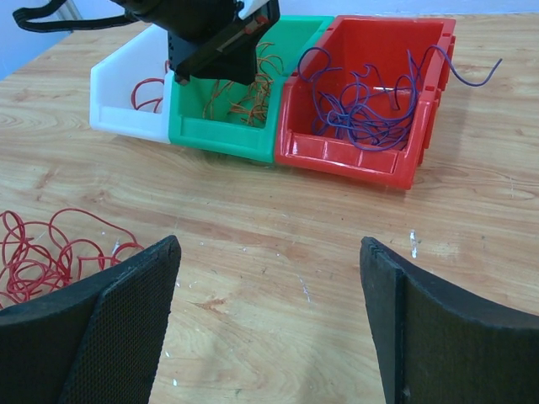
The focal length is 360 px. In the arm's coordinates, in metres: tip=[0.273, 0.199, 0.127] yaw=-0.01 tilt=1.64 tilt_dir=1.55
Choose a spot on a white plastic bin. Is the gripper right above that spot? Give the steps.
White plastic bin: at (132, 65)
Going straight down, the gripper lands at: (307, 357)
Offset right in the picture ≈ -0.193 m
Offset up in the picture ≈ 0.335 m
Picture right, in the arm's axes = (cos(yaw), sin(yaw)) = (cos(-0.01), sin(-0.01)) = (1.000, -0.010)
Picture up, in the arm's axes = (-sin(yaw), cos(yaw)) = (0.010, 1.000)
Move = offset right × picture right + offset up × picture up = -0.193 × (1.000, -0.010) + 0.335 × (0.010, 1.000) = (-0.190, 0.337) m
Goal = tip + move = (0.273, 0.199) + (-0.190, 0.337) = (0.083, 0.536) m
Length of the move = √((-0.190)² + 0.337²) = 0.387 m
Lined up (within 0.02 m)? 0.387 ≥ 0.02, so no
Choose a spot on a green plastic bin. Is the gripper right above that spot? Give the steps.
Green plastic bin: at (221, 135)
Going straight down, the gripper lands at: (307, 357)
Offset right in the picture ≈ -0.068 m
Offset up in the picture ≈ 0.193 m
Picture right, in the arm's axes = (cos(yaw), sin(yaw)) = (cos(-0.01), sin(-0.01)) = (1.000, -0.010)
Picture up, in the arm's axes = (-sin(yaw), cos(yaw)) = (0.010, 1.000)
Move = offset right × picture right + offset up × picture up = -0.068 × (1.000, -0.010) + 0.193 × (0.010, 1.000) = (-0.066, 0.194) m
Goal = tip + move = (0.273, 0.199) + (-0.066, 0.194) = (0.207, 0.393) m
Length of the move = √((-0.066)² + 0.194²) = 0.205 m
Lined up (within 0.02 m)? 0.205 ≥ 0.02, so no
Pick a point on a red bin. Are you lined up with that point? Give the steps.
Red bin: at (363, 39)
Going straight down, the gripper lands at: (307, 357)
Offset right in the picture ≈ 0.081 m
Offset up in the picture ≈ 0.298 m
Picture right, in the arm's axes = (cos(yaw), sin(yaw)) = (cos(-0.01), sin(-0.01)) = (1.000, -0.010)
Picture up, in the arm's axes = (-sin(yaw), cos(yaw)) = (0.010, 1.000)
Move = offset right × picture right + offset up × picture up = 0.081 × (1.000, -0.010) + 0.298 × (0.010, 1.000) = (0.084, 0.297) m
Goal = tip + move = (0.273, 0.199) + (0.084, 0.297) = (0.357, 0.496) m
Length of the move = √(0.084² + 0.297²) = 0.309 m
Lined up (within 0.02 m)? 0.309 ≥ 0.02, so no
